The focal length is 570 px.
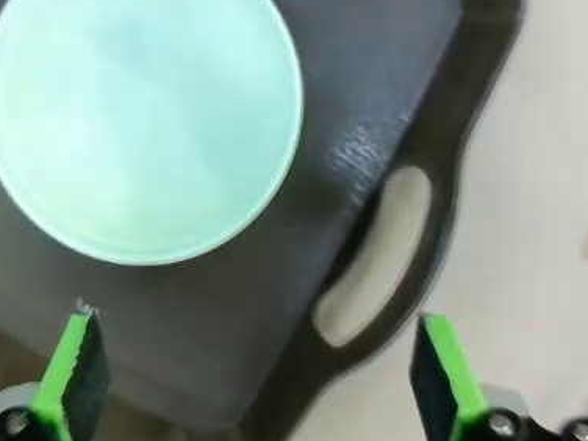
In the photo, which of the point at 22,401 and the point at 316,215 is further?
the point at 316,215

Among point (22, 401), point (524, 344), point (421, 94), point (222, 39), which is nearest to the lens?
point (22, 401)

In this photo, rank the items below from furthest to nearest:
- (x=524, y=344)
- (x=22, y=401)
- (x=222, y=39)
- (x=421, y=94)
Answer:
(x=524, y=344), (x=421, y=94), (x=222, y=39), (x=22, y=401)

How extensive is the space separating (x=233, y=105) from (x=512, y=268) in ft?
0.509

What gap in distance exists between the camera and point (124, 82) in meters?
0.189

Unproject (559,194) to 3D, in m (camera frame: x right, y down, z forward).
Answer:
(0.126, -0.011, 0.249)

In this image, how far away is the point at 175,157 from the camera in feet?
0.635

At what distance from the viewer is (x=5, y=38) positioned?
0.578 ft

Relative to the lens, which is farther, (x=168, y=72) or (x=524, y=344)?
(x=524, y=344)

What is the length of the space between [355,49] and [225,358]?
0.154m

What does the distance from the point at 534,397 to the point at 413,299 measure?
0.116 metres

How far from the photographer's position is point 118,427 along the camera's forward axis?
10.39 inches

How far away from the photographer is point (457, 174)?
21.6 cm

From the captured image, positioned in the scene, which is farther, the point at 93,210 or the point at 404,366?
the point at 404,366

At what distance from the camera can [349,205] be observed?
247 millimetres

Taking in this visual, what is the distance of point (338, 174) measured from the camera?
0.244 metres

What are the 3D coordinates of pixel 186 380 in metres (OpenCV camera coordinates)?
(-0.052, 0.079, 0.268)

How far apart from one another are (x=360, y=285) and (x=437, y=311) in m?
0.045

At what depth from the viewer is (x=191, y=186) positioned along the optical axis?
19.4 centimetres

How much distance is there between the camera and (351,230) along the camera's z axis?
0.250 meters

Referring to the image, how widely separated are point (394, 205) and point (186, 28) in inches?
4.54

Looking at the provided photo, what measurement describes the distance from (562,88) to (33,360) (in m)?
0.289

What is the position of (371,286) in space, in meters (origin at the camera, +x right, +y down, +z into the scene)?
(0.033, 0.029, 0.243)
